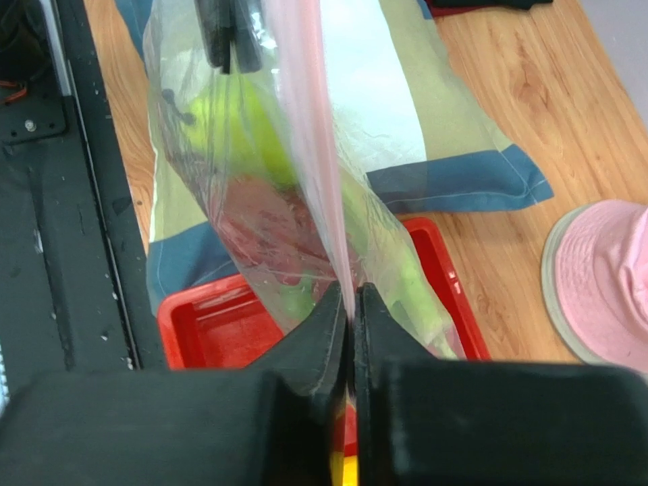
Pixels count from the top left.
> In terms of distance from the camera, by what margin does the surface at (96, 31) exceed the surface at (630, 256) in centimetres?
14.6
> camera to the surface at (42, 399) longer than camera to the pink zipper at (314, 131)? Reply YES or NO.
NO.
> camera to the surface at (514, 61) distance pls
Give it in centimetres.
61.5
